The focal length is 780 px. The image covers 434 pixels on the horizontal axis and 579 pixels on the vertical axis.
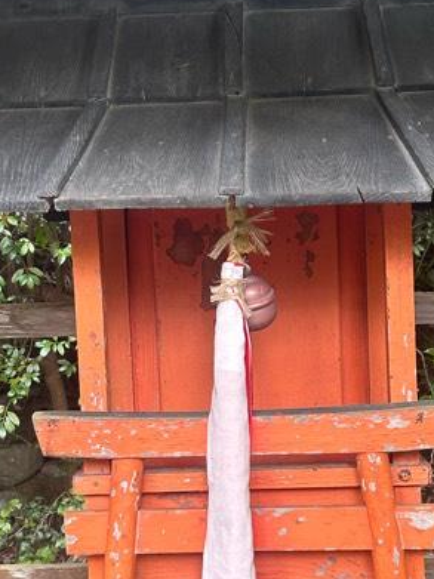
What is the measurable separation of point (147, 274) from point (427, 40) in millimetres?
1064

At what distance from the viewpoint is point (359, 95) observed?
220 centimetres

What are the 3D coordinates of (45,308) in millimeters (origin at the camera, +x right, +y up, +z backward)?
(-682, -84, -3140)

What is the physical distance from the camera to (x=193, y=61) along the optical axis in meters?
2.34

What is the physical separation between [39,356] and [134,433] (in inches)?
106

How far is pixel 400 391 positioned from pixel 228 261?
0.58m

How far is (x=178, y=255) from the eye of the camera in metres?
2.38

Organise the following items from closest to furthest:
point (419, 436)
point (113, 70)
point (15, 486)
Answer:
point (419, 436) → point (113, 70) → point (15, 486)

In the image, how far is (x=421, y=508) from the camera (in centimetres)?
202

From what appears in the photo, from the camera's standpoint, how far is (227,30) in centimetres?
238

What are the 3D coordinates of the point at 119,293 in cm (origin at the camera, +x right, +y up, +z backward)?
(-29, -2, -234)

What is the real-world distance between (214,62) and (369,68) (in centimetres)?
44

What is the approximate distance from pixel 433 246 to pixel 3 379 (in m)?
2.66

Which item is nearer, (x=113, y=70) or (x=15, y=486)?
(x=113, y=70)

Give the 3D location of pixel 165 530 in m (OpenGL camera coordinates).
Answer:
(-0.14, -0.66, -2.07)

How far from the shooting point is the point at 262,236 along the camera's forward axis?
2221 mm

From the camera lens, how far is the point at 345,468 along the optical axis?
2.06m

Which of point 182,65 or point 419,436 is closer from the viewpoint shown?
point 419,436

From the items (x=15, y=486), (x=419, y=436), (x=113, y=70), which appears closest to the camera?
(x=419, y=436)

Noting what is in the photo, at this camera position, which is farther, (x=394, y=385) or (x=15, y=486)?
(x=15, y=486)

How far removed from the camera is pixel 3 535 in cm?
469

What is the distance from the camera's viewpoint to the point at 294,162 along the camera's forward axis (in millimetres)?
1932

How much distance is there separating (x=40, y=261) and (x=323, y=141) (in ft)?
10.1
